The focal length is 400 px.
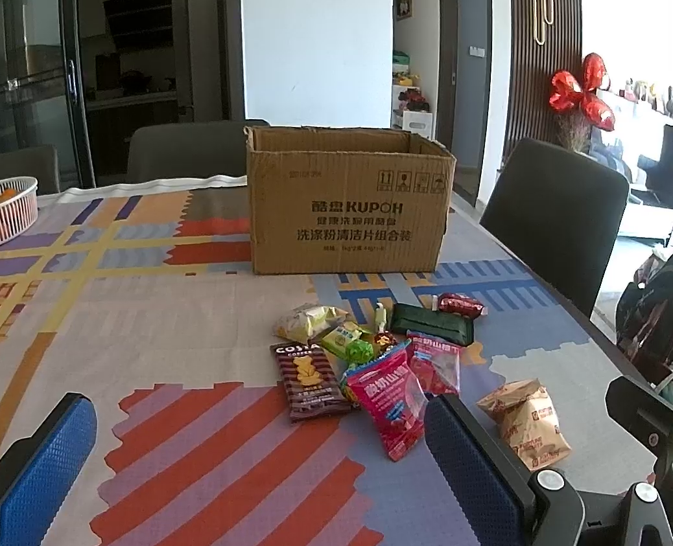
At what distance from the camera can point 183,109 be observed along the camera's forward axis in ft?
5.363

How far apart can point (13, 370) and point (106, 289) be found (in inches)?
6.21

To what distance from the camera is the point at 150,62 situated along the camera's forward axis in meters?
3.009

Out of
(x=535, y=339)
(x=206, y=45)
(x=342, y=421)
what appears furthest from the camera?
(x=206, y=45)

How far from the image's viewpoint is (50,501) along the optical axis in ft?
0.200

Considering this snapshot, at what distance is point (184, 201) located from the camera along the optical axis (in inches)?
27.11

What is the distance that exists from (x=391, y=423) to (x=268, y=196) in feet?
0.865

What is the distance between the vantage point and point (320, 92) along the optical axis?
1.480 metres

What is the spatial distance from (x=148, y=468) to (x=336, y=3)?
161.6cm

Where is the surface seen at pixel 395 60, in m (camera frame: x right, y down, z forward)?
(0.729, -2.271, 3.854)

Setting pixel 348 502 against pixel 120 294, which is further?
pixel 120 294

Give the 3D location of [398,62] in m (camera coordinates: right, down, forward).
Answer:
(0.756, -2.251, 3.861)

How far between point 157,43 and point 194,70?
2.102 m

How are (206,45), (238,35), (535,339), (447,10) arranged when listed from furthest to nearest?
(447,10), (206,45), (238,35), (535,339)

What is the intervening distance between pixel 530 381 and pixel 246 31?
1.502 metres

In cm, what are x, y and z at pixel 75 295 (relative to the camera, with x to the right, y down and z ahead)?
(-30.6, 2.6, 39.9)

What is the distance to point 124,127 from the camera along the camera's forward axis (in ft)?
9.920

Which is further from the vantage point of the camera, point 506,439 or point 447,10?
point 447,10

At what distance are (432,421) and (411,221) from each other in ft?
1.204

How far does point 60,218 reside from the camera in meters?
0.611

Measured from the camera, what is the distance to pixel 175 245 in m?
0.525

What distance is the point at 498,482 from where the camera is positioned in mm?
70

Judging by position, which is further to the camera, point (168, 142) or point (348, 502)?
point (168, 142)
